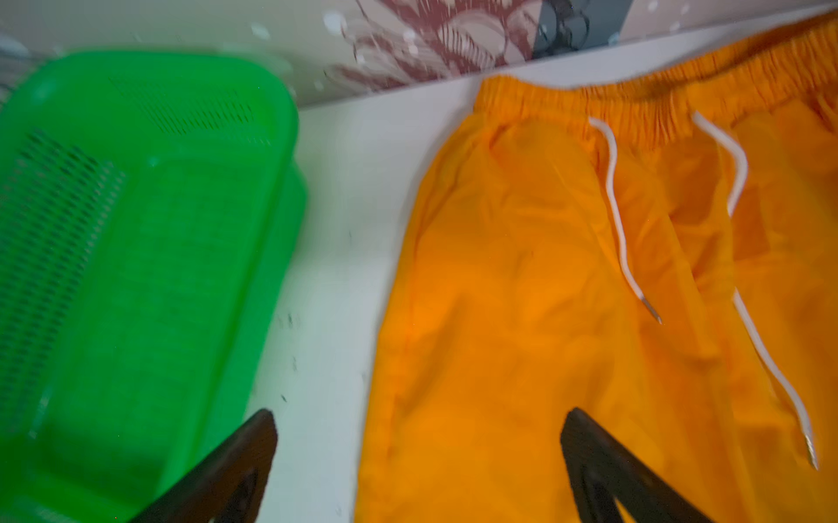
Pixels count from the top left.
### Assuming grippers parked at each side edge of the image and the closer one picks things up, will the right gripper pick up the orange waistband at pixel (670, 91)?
yes

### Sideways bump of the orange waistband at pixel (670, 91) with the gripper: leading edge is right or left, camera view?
right

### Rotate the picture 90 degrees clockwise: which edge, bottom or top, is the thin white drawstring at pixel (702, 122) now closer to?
bottom

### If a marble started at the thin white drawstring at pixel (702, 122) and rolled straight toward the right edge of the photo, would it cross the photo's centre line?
no

